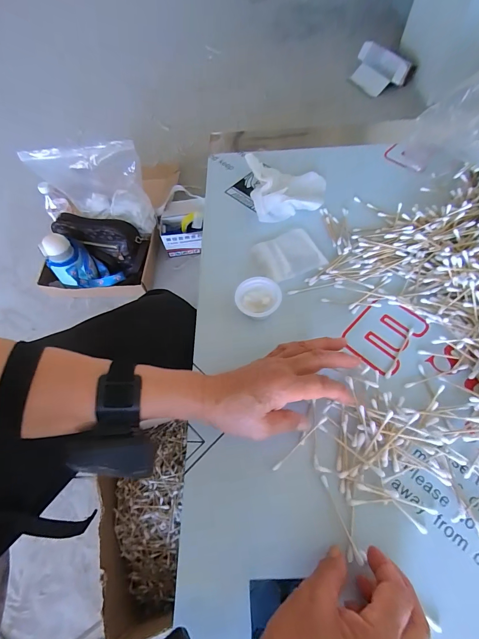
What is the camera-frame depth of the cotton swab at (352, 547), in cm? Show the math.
Edges: (327, 477), (358, 566)
Physical size across the view ≈ 8.6 cm
Size in the image = sqrt((358 - 327)^2 + (566 - 477)^2) = 94 px
Focal length ≈ 310 px
Distance = focal length * physical size / size in the image = 310 * 8.6 / 94 = 28.4 cm
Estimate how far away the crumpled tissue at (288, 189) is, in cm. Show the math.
Edges: (251, 192), (325, 191)
Physical size across the view ≈ 11.3 cm
Size in the image = sqrt((325 - 251)^2 + (192 - 191)^2) = 74 px
Distance = focal length * physical size / size in the image = 310 * 11.3 / 74 = 47.3 cm
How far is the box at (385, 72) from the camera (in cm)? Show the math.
Edges: (357, 57), (405, 83)
Physical size across the view ≈ 23.8 cm
Size in the image = sqrt((405 - 357)^2 + (83 - 57)^2) = 55 px
Distance = focal length * physical size / size in the image = 310 * 23.8 / 55 = 134.1 cm
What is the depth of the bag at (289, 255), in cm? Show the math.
Edges: (260, 267), (315, 244)
Physical size across the view ≈ 8.1 cm
Size in the image = sqrt((315 - 260)^2 + (267 - 244)^2) = 60 px
Distance = focal length * physical size / size in the image = 310 * 8.1 / 60 = 41.9 cm
